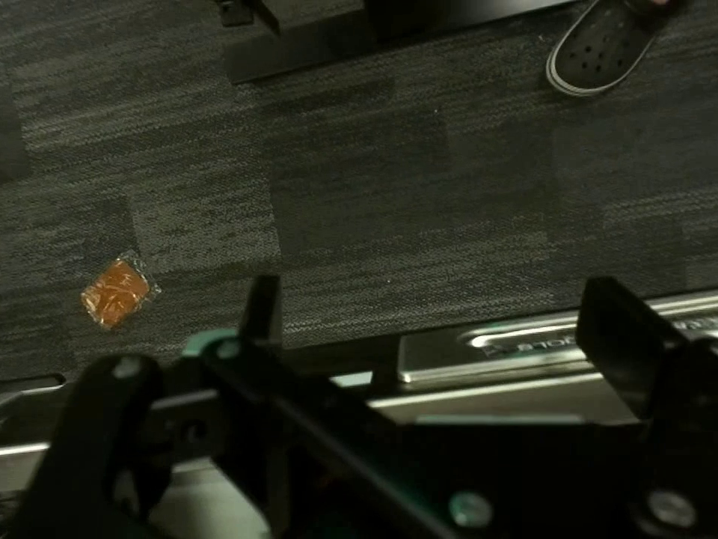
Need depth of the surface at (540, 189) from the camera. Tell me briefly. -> In this image, the depth of the surface at (540, 189) is roughly 111.2 centimeters.
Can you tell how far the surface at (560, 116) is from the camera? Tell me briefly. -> The distance from the camera to the surface at (560, 116) is 108.7 centimeters.
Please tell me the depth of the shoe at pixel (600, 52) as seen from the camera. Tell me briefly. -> In camera coordinates, the shoe at pixel (600, 52) has a depth of 104.0 centimeters.
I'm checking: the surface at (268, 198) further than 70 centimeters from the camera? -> Yep
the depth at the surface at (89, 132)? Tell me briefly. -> In camera coordinates, the surface at (89, 132) has a depth of 115.2 centimeters.
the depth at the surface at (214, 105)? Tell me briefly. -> From the viewpoint of this photo, the surface at (214, 105) is 111.8 centimeters away.
